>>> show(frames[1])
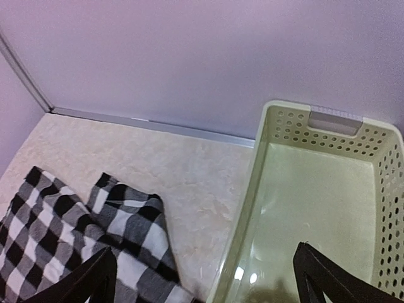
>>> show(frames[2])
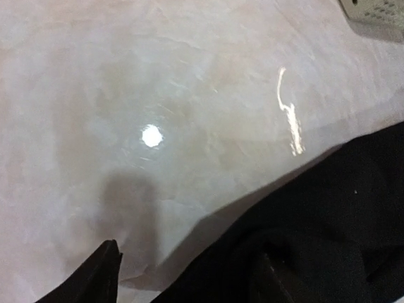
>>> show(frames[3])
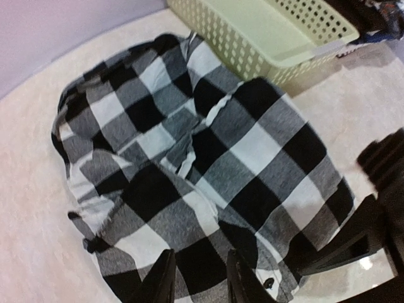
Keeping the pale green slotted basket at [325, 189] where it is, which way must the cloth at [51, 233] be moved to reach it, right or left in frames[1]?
right
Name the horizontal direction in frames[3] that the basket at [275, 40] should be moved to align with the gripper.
left
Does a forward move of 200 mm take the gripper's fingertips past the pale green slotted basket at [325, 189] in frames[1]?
yes
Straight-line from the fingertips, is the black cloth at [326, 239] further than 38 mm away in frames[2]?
yes
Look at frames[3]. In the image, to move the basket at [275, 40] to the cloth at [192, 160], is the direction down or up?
down
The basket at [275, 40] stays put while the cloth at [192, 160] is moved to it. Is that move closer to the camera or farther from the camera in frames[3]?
farther
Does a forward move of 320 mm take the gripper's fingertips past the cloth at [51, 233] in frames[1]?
yes
